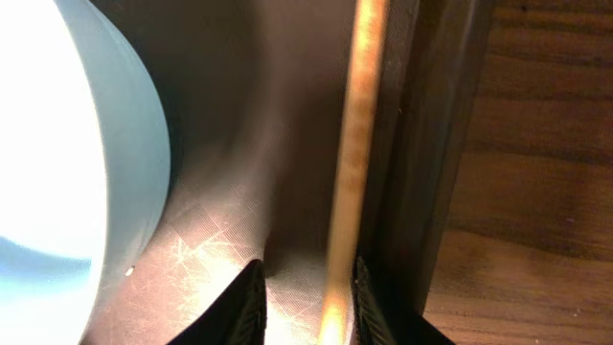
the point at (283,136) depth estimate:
9.5 centimetres
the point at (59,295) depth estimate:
9.5 centimetres
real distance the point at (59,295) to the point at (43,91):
6.4 centimetres
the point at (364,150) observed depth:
9.1 centimetres
